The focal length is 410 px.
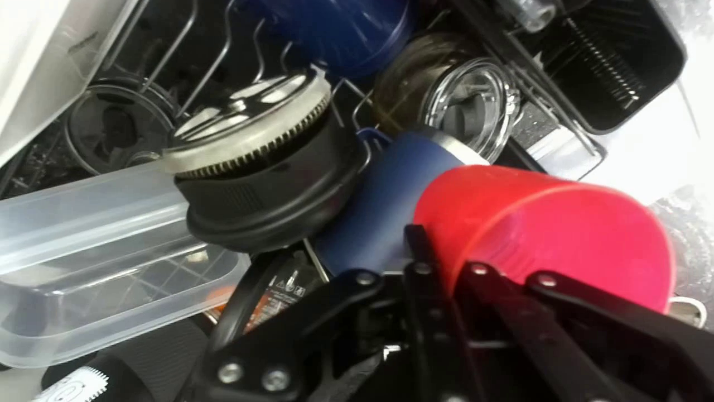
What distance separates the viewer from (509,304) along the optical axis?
4.03 inches

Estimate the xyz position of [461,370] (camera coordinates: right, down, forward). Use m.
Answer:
(0.020, 0.031, 0.076)

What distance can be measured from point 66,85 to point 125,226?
3.36 inches

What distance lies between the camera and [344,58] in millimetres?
241

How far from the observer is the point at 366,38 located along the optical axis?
0.755ft

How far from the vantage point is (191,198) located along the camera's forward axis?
0.205 metres

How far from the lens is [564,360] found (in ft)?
0.265

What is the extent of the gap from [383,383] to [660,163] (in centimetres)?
48.7

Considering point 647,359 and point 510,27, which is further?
point 510,27

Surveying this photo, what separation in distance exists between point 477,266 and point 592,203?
63 mm

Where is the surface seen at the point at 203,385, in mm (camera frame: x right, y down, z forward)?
(-30, 35, 79)

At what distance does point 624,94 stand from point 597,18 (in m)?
0.048

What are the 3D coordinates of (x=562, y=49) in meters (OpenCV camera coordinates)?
(0.135, -0.101, 0.268)

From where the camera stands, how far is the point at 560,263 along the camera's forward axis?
18.2 cm

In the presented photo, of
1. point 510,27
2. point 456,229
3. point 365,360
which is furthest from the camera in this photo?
point 510,27

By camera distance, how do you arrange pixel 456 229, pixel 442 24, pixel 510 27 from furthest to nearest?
pixel 442 24 → pixel 510 27 → pixel 456 229

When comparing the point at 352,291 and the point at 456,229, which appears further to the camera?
the point at 456,229

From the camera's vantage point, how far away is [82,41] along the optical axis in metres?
0.207

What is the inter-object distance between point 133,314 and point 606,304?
13.69 inches

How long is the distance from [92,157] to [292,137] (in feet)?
0.671

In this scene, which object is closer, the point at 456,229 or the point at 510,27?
the point at 456,229

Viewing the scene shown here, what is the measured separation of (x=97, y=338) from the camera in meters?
0.326

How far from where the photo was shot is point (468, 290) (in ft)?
0.397
